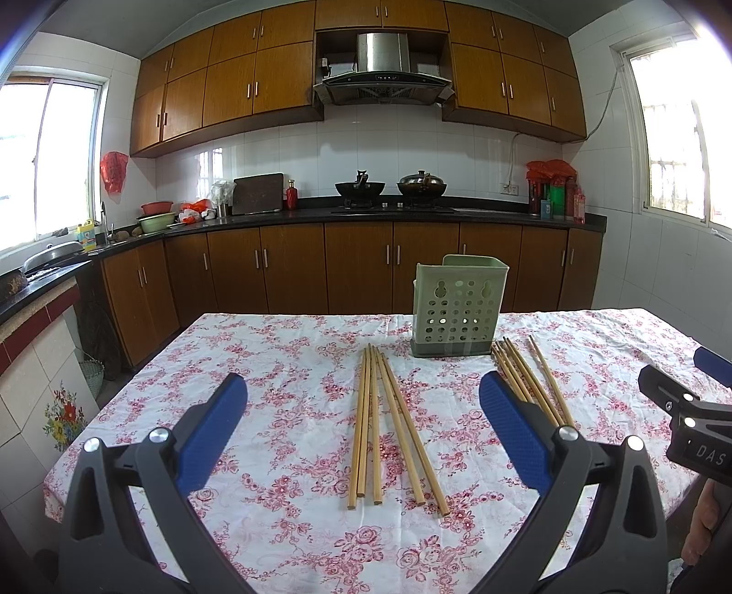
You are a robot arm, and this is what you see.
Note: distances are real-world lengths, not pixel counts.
How much distance lies between point (444, 332) and point (535, 309), point to point? Answer in a sentence.
Answer:
The Euclidean distance from point (444, 332) to point (535, 309) measures 161.2 cm.
How much distance lies between point (417, 453) and point (472, 394), point to point? Answer in a sentence.
Answer:
The Euclidean distance from point (417, 453) to point (472, 394) measures 12.0 cm.
How much distance lies between point (347, 497) and point (433, 264), point to point? Answer in a sentence.
Answer:
The Euclidean distance from point (347, 497) to point (433, 264) measures 146.0 cm.
